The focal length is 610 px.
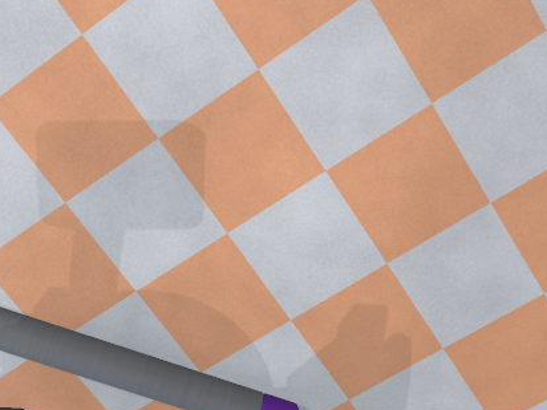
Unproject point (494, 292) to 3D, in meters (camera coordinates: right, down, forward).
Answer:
(0.072, 0.029, 0.202)

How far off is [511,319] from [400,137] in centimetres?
7.4

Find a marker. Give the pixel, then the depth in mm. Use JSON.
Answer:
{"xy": [117, 366], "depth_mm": 197}

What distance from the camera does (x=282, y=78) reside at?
0.596 ft

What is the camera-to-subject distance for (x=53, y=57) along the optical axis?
17.9cm

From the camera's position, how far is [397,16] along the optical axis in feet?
0.579

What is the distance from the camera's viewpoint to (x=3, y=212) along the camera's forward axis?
19.4 cm

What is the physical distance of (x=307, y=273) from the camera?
0.657ft

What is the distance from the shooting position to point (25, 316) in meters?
0.199

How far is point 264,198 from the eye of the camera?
0.193 meters

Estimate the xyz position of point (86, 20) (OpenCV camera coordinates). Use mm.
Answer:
(-54, -54, 176)

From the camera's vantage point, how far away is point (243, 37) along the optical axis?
0.178 meters
